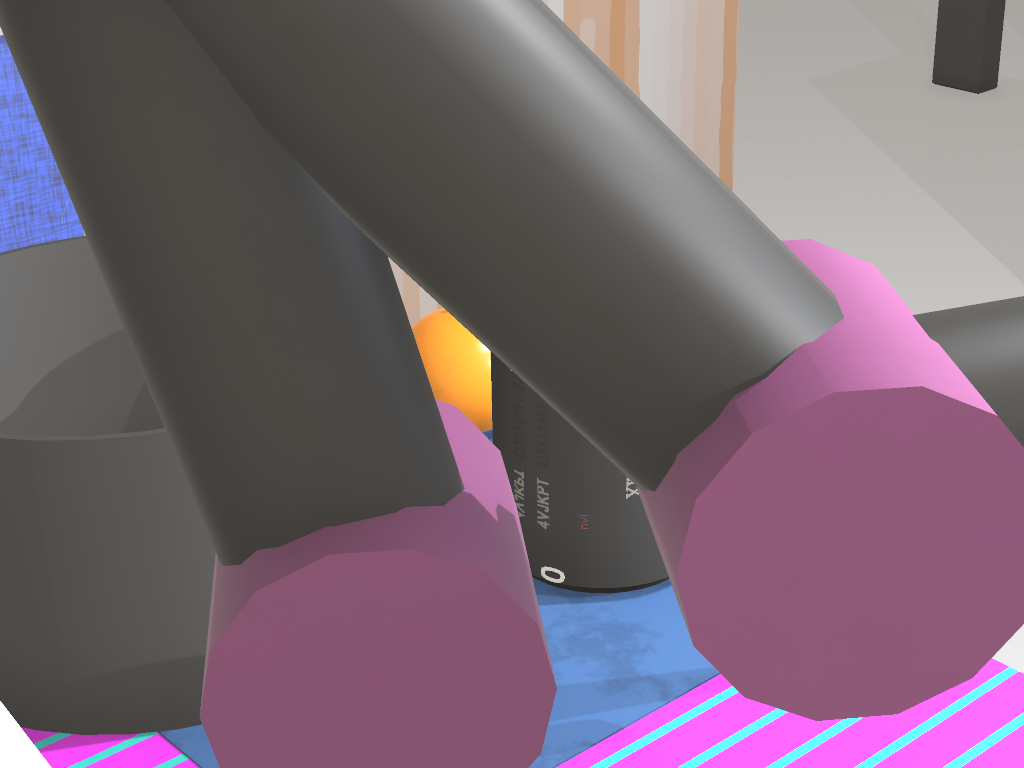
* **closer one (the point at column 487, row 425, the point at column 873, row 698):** the point at column 873, row 698
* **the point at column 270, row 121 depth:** 37.2 centimetres
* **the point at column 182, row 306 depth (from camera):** 38.8 centimetres
